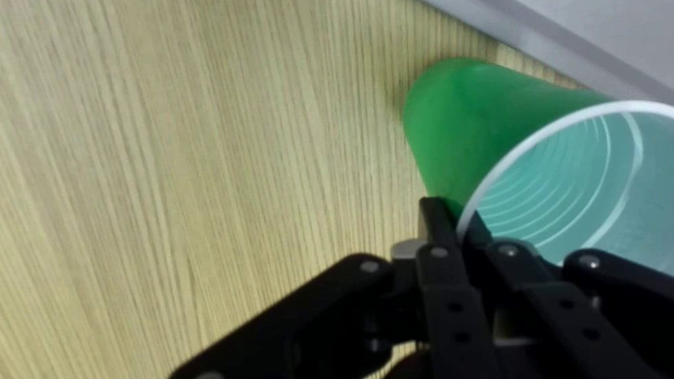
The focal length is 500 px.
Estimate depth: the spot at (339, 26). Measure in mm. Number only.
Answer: 248
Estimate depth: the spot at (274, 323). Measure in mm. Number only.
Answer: 102
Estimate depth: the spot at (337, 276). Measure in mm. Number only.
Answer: 117
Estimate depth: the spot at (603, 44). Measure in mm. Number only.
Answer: 260
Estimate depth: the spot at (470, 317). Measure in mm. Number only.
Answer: 96
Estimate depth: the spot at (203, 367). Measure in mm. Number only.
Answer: 91
